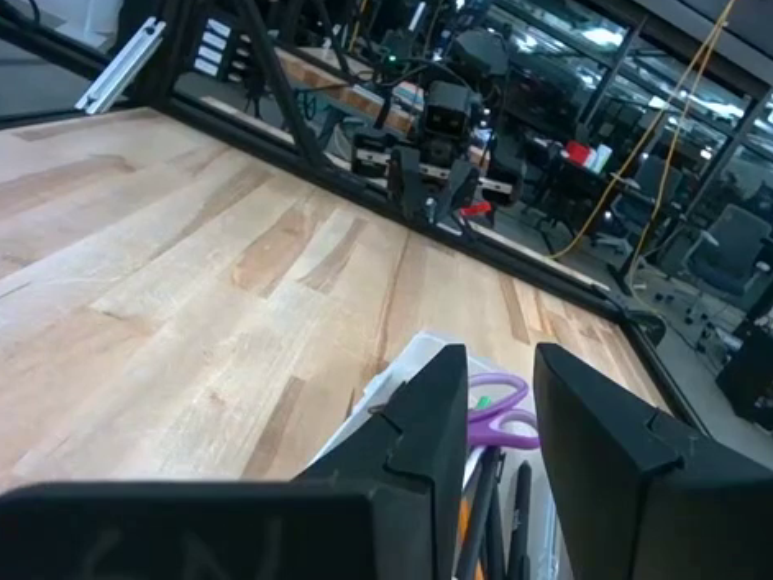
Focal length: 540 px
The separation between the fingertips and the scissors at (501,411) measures 292 mm.
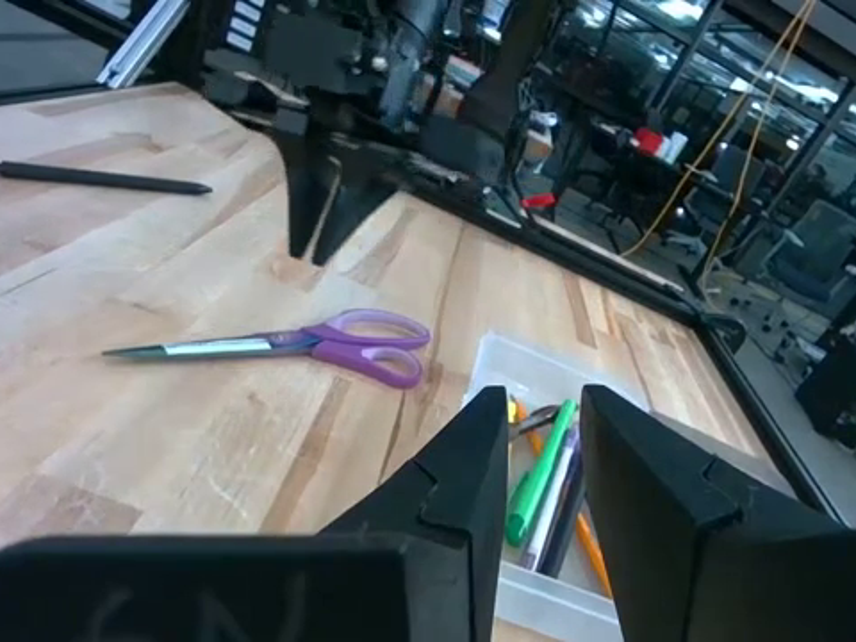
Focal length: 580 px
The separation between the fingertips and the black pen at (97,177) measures 444 mm.
